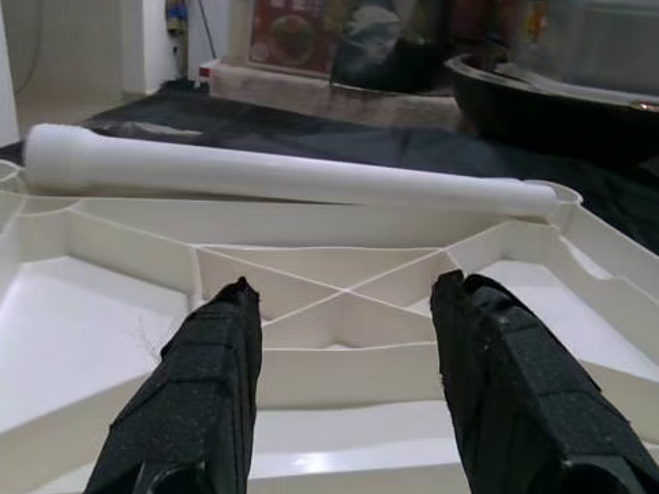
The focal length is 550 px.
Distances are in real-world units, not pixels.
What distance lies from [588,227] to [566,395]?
40.1 centimetres

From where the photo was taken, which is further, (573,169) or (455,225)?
(573,169)

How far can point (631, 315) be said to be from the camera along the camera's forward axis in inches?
13.43

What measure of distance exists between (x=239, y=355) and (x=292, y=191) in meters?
0.320

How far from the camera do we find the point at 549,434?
2.50 inches

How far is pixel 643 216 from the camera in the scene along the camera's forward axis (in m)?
0.540

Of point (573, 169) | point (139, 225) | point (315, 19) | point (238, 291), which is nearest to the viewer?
point (238, 291)

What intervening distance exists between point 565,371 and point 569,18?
71.8 cm

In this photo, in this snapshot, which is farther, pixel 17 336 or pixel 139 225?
pixel 139 225

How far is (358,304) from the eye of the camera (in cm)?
27.4

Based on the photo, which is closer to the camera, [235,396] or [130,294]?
[235,396]

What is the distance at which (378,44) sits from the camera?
98.8 cm

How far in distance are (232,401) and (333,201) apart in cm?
33.1

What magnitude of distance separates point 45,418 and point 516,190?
0.343 metres

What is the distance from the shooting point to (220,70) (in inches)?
40.00

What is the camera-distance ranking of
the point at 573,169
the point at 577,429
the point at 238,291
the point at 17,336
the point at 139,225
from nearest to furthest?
the point at 577,429 < the point at 238,291 < the point at 17,336 < the point at 139,225 < the point at 573,169

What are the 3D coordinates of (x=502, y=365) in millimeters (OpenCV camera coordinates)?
(23, 16, 74)

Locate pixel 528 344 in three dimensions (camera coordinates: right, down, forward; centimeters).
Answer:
(2.7, 1.3, 7.7)

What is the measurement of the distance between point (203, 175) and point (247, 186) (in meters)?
0.032

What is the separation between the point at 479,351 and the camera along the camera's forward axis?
0.082m

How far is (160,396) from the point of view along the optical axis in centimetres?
6.7

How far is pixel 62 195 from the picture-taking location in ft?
1.215

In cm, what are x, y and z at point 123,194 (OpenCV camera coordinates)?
(-14.6, -3.7, 37.9)
